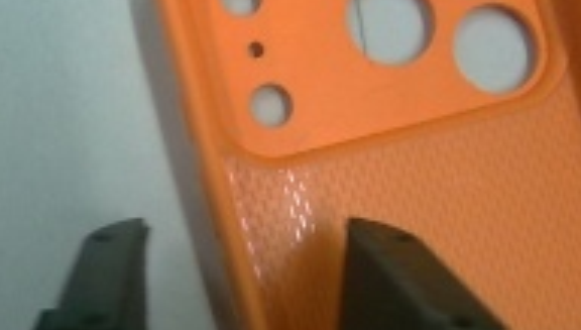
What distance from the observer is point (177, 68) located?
11.2 cm

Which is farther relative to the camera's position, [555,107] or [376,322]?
[555,107]

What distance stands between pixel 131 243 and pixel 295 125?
0.145 ft

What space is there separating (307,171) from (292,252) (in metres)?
0.01

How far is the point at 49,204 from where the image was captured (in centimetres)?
11.0

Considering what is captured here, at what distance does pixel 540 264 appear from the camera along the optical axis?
0.12 meters

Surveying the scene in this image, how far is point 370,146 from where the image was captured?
12.2cm

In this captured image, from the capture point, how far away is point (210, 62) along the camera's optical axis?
0.388ft

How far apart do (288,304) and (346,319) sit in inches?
0.92

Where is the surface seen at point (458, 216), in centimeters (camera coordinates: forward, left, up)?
(12.4, -3.0, -1.0)

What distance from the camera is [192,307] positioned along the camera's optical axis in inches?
4.41

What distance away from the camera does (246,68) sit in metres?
0.12

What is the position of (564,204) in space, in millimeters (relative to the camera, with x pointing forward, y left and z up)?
(128, -49, -8)

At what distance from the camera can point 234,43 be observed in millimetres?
120

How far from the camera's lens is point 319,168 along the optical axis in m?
0.12

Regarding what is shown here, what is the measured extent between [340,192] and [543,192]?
38 mm

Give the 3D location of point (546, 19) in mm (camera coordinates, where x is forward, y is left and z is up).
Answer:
(134, -46, 26)

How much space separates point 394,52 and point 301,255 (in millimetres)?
42

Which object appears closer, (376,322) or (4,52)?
(376,322)

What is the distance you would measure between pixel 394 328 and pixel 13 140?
0.07m
